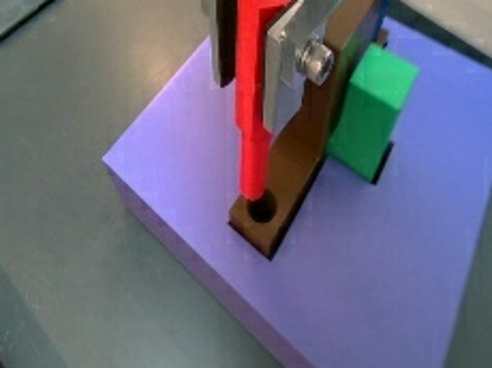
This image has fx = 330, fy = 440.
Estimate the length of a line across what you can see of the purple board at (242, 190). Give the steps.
Real span ≈ 24.7 cm
Opposite edges: (108, 155), (474, 252)
Span in the image = √((474 - 108)² + (252 - 155)²) = 379 px
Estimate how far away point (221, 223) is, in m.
0.217
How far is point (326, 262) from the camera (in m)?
0.204
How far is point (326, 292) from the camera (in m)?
0.196
